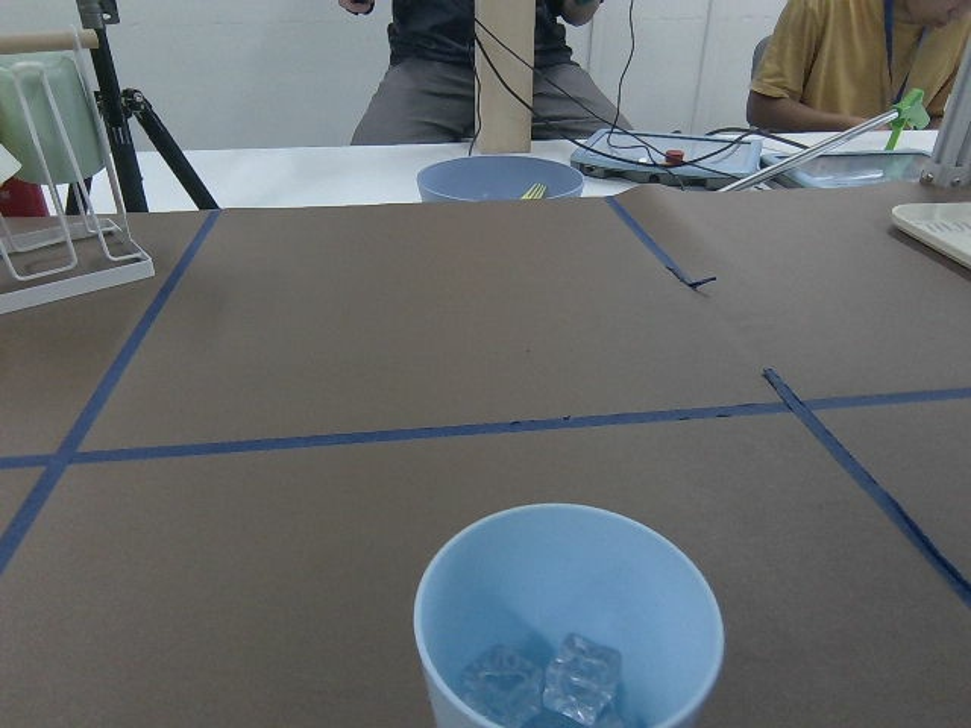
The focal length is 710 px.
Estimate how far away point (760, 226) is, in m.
0.67
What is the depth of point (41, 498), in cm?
33.8
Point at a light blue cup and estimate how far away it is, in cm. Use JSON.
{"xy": [540, 572], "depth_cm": 21.5}
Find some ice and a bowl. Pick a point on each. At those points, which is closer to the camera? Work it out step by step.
Ice: pixel (584, 668), depth ≈ 21.4 cm
Bowl: pixel (490, 175), depth ≈ 90.1 cm
Depths: 21.4 < 90.1
Closer to the camera: ice
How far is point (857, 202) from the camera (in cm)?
73.3
